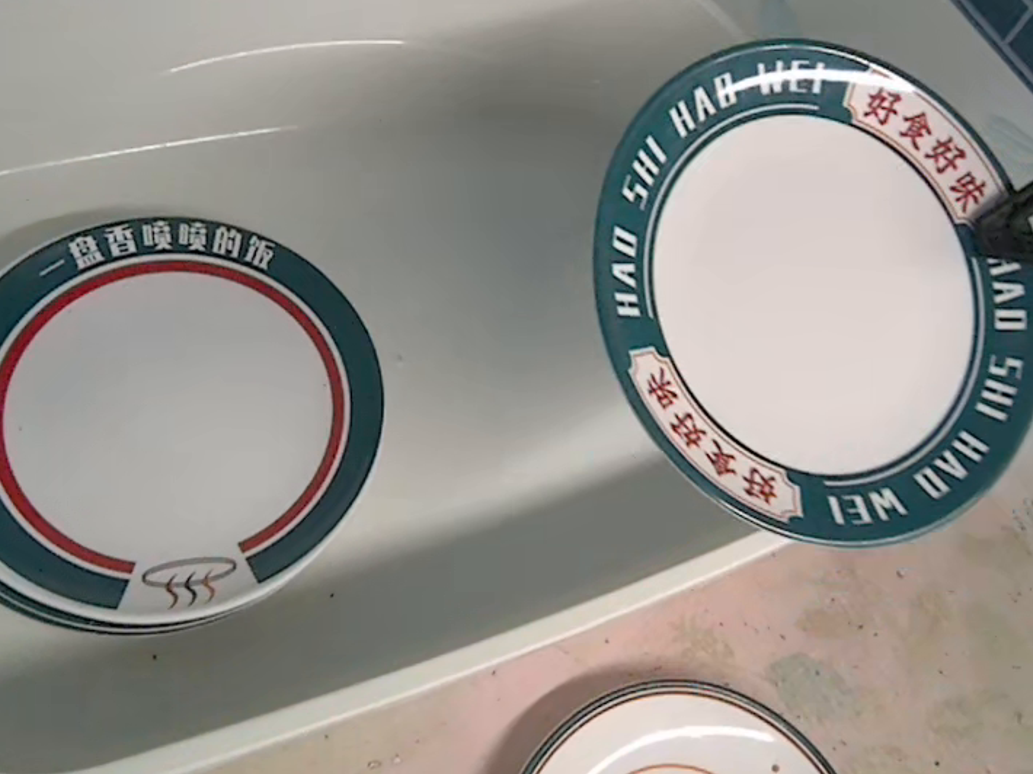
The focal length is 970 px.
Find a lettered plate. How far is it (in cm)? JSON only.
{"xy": [140, 454], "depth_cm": 41.7}
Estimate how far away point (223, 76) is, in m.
0.49
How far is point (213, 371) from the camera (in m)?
0.44
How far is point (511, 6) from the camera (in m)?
0.54
